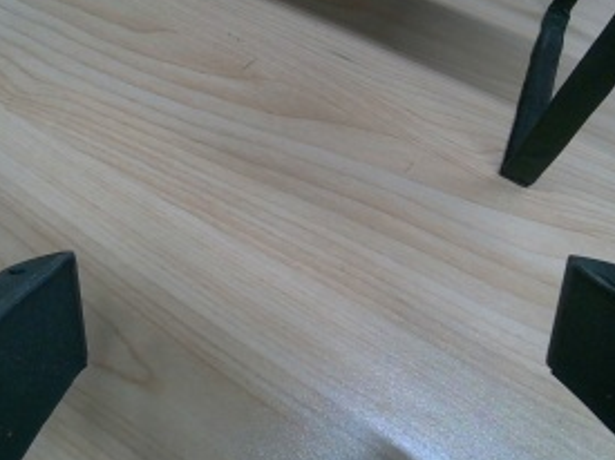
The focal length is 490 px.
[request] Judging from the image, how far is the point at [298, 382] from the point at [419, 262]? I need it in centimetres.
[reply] They're about 7.9cm apart.
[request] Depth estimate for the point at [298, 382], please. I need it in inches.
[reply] I'd say 6.7in.
